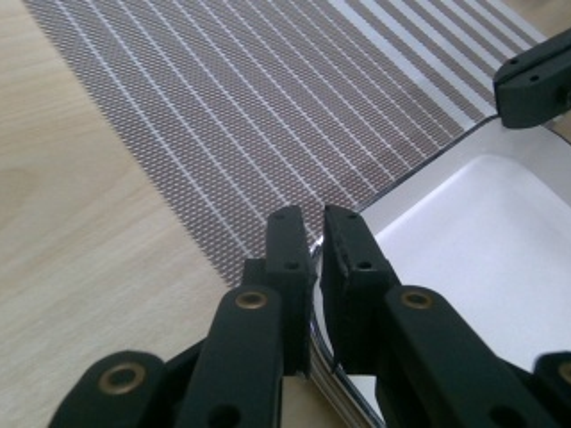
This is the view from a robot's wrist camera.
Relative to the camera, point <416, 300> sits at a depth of 2.7 in.
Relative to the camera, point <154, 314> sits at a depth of 4.7 in.
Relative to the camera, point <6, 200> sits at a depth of 4.8 in.
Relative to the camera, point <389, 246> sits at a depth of 6.0 in.
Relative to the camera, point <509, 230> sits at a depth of 6.9 in.
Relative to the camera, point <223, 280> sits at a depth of 5.1 in.
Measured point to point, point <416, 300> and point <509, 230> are 5.2 in apart.
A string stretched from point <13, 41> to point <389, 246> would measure 6.8 in.
